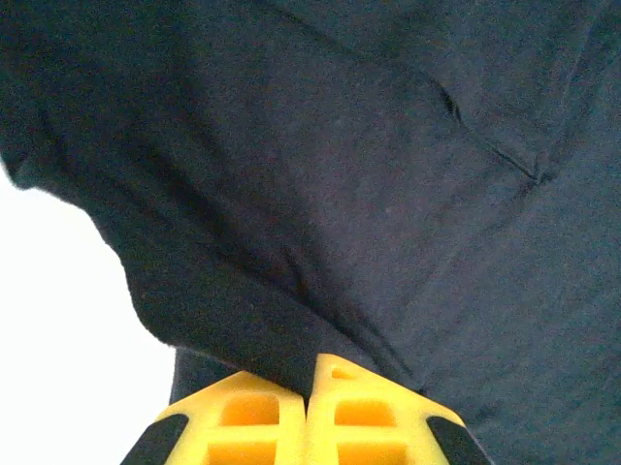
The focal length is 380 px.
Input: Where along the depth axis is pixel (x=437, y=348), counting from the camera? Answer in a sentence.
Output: Its depth is about 212 mm.
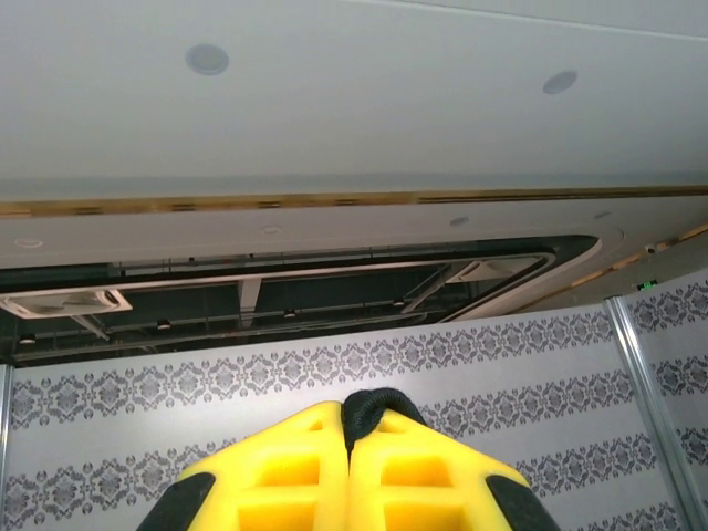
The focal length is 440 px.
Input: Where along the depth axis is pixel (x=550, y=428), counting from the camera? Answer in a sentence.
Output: Its depth is about 877 mm.
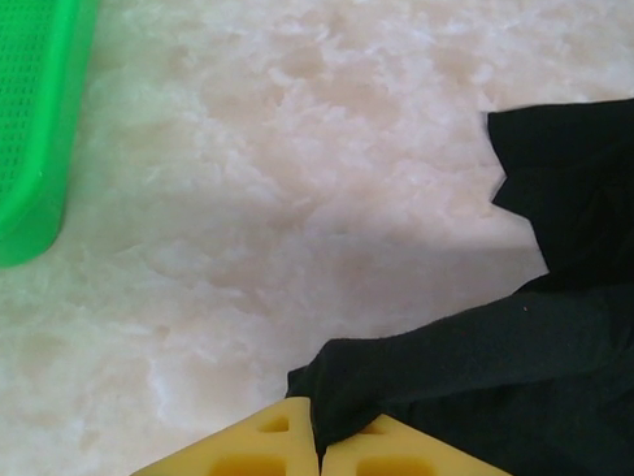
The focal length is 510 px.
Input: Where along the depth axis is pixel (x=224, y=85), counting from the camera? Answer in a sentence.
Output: Its depth is about 432 mm.
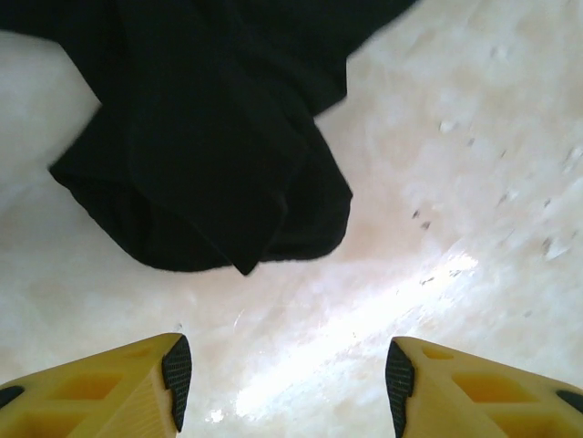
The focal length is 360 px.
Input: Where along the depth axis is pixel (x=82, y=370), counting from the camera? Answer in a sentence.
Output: Its depth is about 72 mm.
